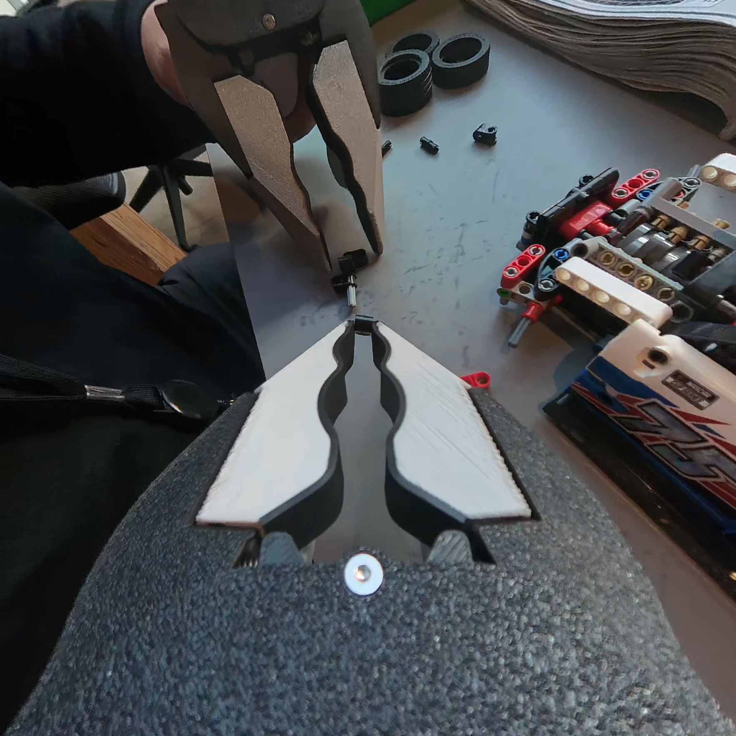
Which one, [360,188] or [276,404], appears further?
[360,188]

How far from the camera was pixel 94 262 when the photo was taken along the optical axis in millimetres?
226

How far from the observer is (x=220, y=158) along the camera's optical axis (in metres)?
0.29

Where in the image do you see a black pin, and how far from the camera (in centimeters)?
[363,324], 14.7 centimeters

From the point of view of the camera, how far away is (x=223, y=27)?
0.14 meters

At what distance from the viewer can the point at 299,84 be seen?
0.587 ft

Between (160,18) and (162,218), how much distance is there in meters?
1.57

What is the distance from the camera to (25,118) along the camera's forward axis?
232mm

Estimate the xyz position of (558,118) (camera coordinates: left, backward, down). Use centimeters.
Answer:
(-12.4, -21.4, -16.2)

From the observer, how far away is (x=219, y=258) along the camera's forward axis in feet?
1.28

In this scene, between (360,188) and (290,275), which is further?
(290,275)

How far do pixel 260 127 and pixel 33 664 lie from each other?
0.24 meters

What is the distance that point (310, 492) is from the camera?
0.07m

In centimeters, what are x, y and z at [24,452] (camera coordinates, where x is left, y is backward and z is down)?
(14.1, -13.8, 3.5)

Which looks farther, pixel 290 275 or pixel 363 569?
pixel 290 275

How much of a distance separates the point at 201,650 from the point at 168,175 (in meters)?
1.54

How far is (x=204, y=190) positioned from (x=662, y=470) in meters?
1.73

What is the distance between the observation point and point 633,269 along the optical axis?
0.13 m
